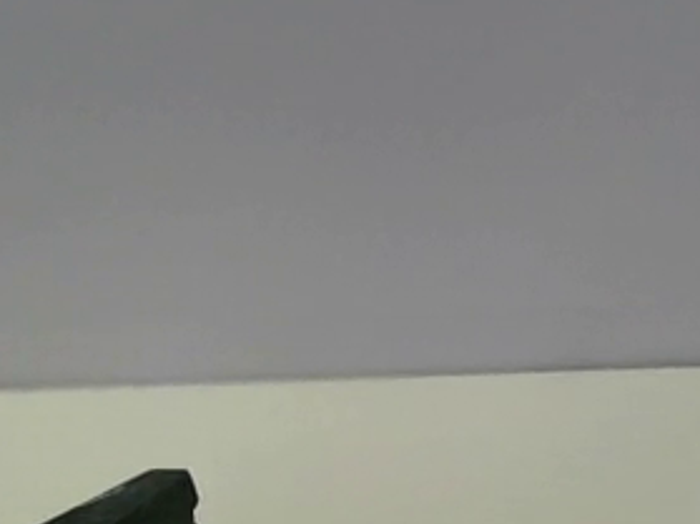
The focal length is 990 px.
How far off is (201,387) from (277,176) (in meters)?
0.122

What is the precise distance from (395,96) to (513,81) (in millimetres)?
46

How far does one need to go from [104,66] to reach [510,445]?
24.4 cm

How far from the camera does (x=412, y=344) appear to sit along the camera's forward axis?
0.494m

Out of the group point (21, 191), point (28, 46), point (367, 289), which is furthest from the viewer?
point (367, 289)

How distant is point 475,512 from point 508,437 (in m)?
0.048

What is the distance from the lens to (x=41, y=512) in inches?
16.76

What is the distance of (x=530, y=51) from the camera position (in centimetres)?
38.4

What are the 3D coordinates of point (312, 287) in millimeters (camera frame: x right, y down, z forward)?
(-16, 12, 460)

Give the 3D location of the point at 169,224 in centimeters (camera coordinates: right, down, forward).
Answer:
(-7.3, -1.4, 42.6)

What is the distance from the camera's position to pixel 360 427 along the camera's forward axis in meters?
0.470

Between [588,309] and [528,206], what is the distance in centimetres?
8.2

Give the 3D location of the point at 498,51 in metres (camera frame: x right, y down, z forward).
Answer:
(0.057, -0.079, 0.383)

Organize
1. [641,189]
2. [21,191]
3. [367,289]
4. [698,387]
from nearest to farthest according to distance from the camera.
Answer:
1. [21,191]
2. [641,189]
3. [367,289]
4. [698,387]

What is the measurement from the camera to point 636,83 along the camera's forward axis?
39.8 centimetres

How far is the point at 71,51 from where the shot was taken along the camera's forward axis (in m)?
0.368

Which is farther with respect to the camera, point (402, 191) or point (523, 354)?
point (523, 354)

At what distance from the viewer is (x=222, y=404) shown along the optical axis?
0.473m

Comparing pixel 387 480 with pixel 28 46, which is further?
pixel 387 480

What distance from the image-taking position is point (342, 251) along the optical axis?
44.7cm

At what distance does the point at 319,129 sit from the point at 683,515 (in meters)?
0.245

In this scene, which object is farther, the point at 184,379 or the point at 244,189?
the point at 184,379

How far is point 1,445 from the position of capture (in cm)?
44.8
